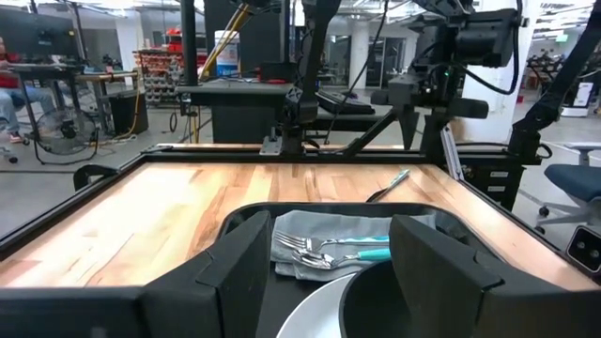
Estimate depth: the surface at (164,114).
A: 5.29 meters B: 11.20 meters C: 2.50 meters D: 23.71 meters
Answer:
A: 5.29 meters
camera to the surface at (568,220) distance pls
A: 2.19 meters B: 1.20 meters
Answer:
A: 2.19 meters
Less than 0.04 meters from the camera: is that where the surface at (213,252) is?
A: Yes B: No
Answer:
B: No
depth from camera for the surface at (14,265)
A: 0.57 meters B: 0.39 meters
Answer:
B: 0.39 meters
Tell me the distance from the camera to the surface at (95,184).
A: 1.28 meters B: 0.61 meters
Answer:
B: 0.61 meters
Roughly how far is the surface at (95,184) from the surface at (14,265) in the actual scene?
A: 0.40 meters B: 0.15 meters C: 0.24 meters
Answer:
C: 0.24 meters
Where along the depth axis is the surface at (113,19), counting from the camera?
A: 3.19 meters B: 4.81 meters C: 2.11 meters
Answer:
B: 4.81 meters
